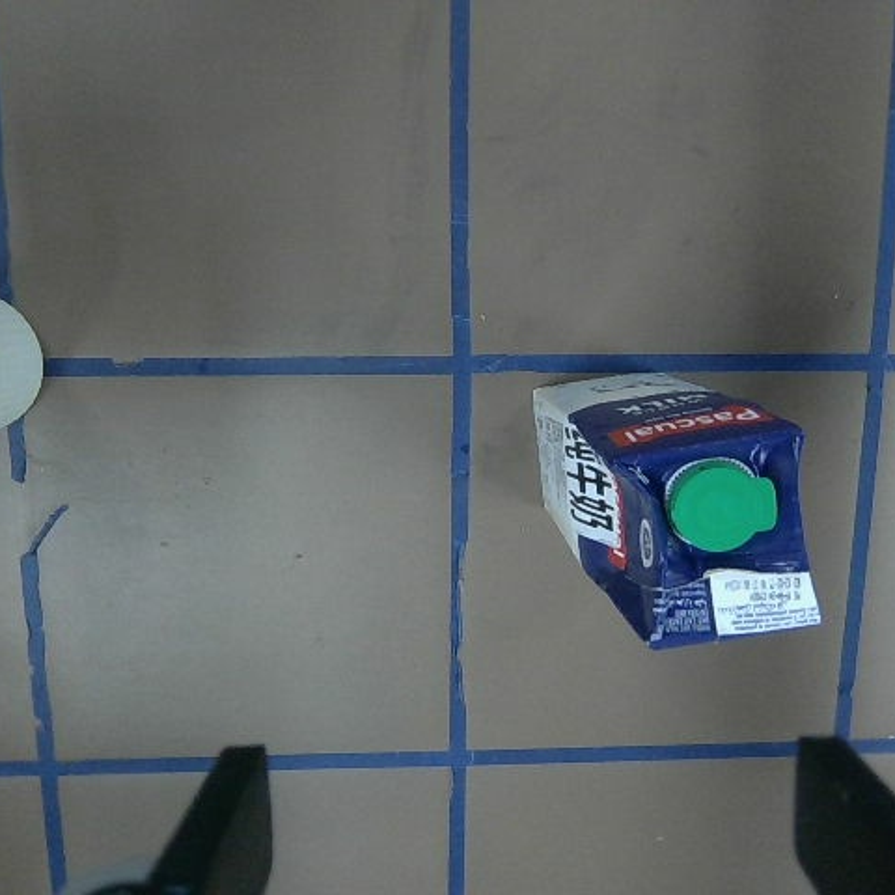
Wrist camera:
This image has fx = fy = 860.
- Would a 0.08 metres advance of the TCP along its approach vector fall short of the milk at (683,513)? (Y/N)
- Y
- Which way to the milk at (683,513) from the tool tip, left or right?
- Right
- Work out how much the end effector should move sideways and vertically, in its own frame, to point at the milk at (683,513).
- 0.065 metres right, 0.022 metres up
